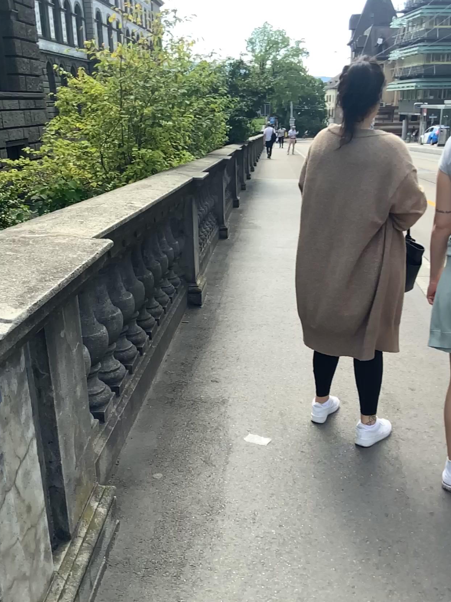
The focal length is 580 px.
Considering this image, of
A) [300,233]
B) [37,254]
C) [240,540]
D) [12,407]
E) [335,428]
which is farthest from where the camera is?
[335,428]

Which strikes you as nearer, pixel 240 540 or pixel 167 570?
pixel 167 570

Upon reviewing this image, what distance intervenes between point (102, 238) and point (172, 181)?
7.18 feet

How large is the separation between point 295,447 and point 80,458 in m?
1.05

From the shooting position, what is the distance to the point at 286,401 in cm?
309

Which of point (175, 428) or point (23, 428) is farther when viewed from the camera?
point (175, 428)

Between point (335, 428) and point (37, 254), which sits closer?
point (37, 254)

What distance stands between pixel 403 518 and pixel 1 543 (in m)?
1.48

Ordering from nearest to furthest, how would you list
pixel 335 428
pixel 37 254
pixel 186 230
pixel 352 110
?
pixel 37 254, pixel 352 110, pixel 335 428, pixel 186 230

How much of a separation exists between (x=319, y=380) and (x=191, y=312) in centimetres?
206

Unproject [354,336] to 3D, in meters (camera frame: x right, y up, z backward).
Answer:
(0.58, -0.16, -2.56)

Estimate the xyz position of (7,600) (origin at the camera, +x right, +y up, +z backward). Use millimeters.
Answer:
(-517, -708, -1377)

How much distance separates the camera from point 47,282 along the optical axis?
4.50ft

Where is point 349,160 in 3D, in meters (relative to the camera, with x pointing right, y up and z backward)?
(0.50, 0.57, -2.34)

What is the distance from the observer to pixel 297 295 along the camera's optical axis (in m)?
2.58

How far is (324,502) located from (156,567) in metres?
0.71

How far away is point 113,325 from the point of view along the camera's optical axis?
2.90m

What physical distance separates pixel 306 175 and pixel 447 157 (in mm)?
669

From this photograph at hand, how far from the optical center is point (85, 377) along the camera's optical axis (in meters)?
2.47

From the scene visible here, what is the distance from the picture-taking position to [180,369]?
3.51 metres

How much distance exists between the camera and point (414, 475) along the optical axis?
245cm

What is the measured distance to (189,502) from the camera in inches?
89.3

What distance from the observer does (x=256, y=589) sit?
1.85m
